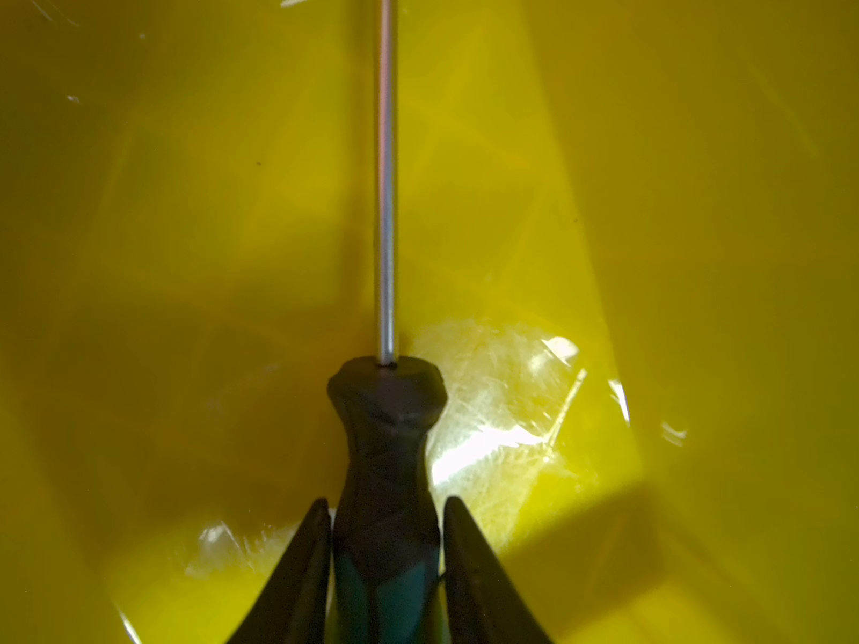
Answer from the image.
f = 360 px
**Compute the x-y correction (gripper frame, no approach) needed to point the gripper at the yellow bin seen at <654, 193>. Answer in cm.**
right: 5.5 cm and up: 7.5 cm

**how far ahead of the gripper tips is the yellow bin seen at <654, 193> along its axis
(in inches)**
0.6 in

